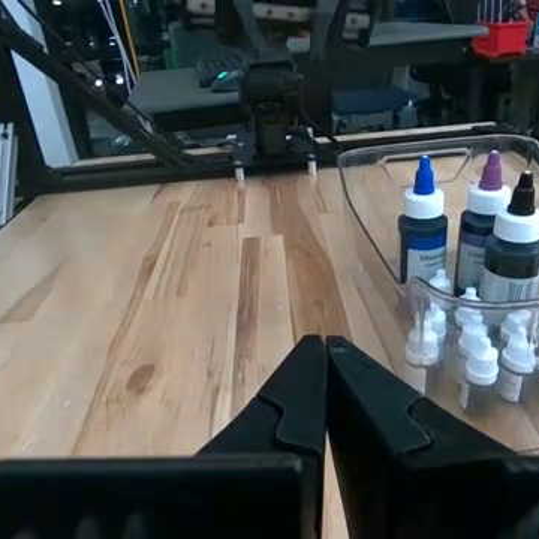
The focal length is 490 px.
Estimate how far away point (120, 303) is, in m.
0.434
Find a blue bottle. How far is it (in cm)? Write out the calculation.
Pixel: (421, 223)
Opposite edges: (399, 219), (446, 219)
Size in pixels = 446 - 399 = 47 px
True size ≈ 2.9 cm
Distance from the camera = focal length × true size / size in pixels = 490 × 2.9 / 47 = 30.2 cm
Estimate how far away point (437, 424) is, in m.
0.065
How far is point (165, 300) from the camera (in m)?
0.433
